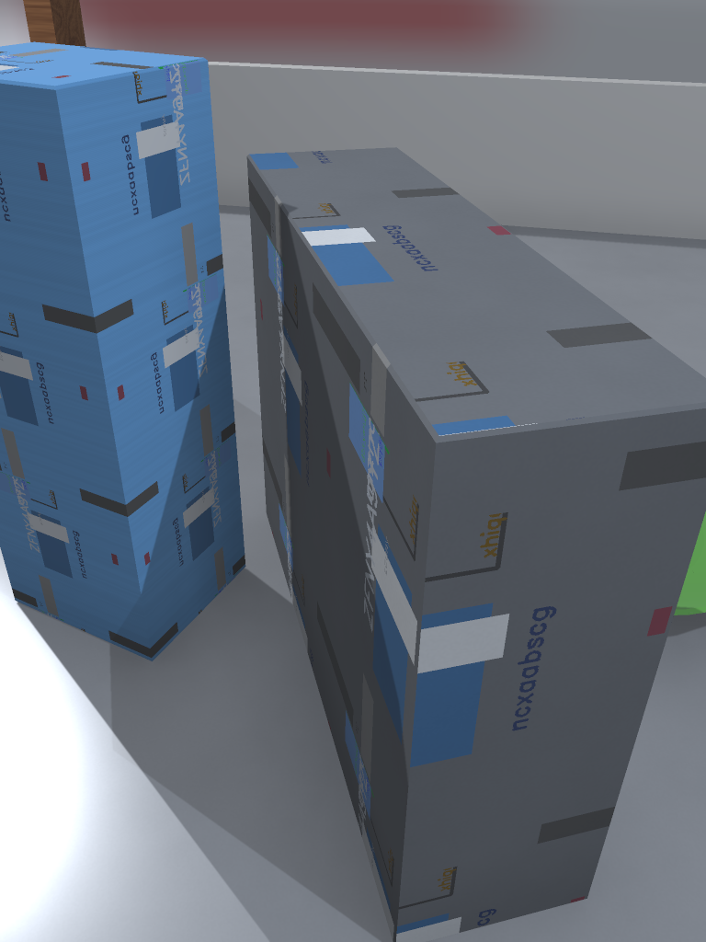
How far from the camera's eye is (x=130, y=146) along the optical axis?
23.6cm

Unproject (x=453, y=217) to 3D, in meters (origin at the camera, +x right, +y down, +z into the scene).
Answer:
(0.030, -0.075, 0.244)

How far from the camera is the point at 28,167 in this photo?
224 mm

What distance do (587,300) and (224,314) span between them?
148 mm

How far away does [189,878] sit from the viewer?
9.73 inches

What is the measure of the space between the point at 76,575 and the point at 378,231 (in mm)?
174

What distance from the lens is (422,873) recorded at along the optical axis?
0.695ft

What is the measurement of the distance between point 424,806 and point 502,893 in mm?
55

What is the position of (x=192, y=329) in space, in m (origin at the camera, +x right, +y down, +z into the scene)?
(-0.055, -0.048, 0.285)

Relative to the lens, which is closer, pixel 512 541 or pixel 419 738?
pixel 512 541

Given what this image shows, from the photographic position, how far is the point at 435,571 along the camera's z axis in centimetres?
15.5

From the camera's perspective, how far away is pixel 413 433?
0.151 meters

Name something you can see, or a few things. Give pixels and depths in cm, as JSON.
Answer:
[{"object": "box", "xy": [465, 526], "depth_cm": 15.1}]

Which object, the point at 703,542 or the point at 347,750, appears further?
the point at 703,542

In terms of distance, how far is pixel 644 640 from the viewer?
18.3cm

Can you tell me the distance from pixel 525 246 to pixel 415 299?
0.050 metres

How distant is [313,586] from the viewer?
11.27 inches

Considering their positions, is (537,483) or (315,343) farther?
(315,343)
